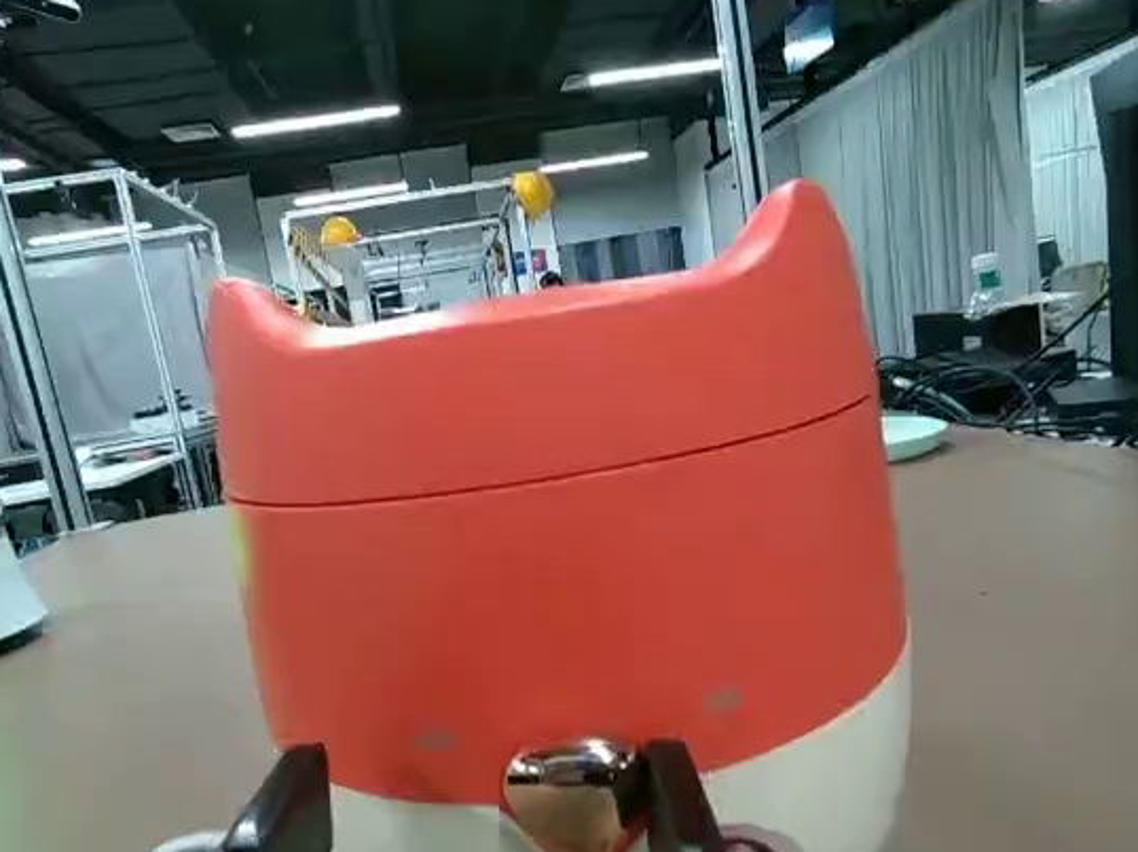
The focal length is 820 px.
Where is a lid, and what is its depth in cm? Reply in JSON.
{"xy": [557, 377], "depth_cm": 14.3}
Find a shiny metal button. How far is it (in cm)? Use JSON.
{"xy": [574, 793], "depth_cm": 15.1}
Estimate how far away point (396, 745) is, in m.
0.163
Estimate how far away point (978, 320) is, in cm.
113.1
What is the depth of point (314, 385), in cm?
15.4
